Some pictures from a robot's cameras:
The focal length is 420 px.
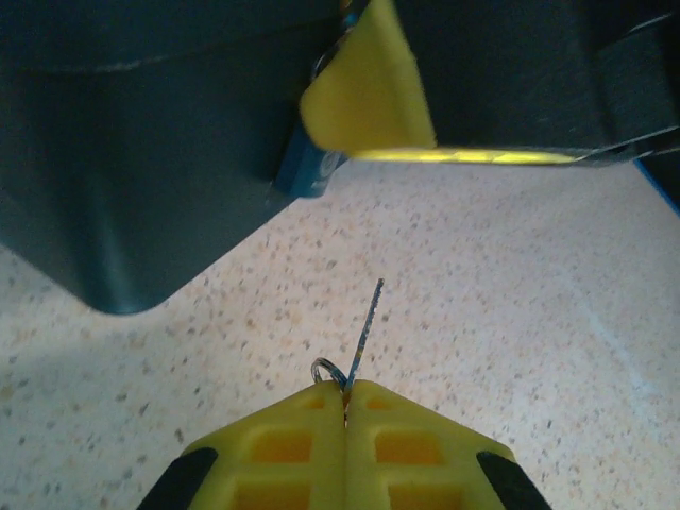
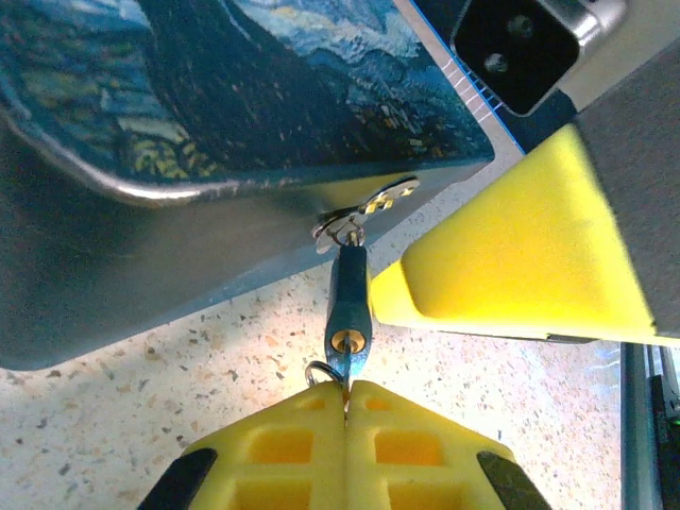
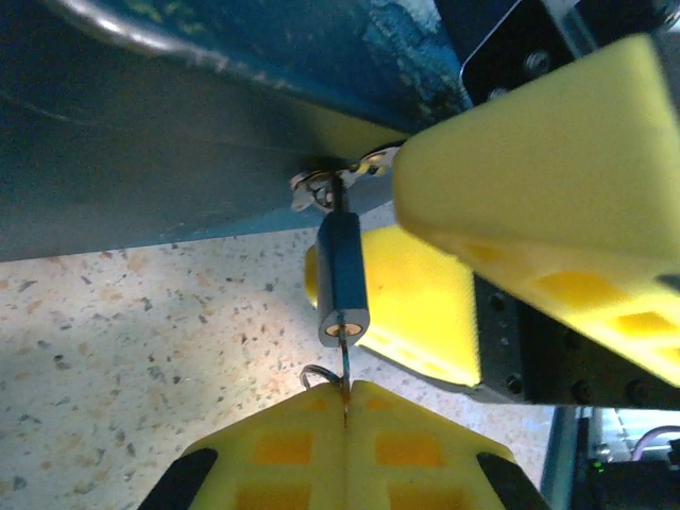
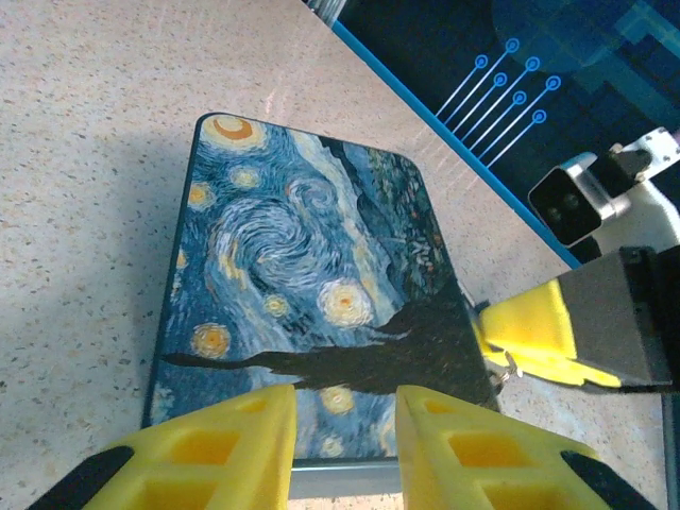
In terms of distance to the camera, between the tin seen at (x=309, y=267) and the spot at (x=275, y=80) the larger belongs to the spot at (x=275, y=80).
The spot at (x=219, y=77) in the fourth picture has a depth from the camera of 37.8 centimetres.
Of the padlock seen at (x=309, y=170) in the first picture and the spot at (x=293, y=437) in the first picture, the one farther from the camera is the padlock seen at (x=309, y=170) in the first picture.
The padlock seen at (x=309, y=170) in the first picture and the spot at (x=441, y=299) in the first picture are 13.8 centimetres apart.
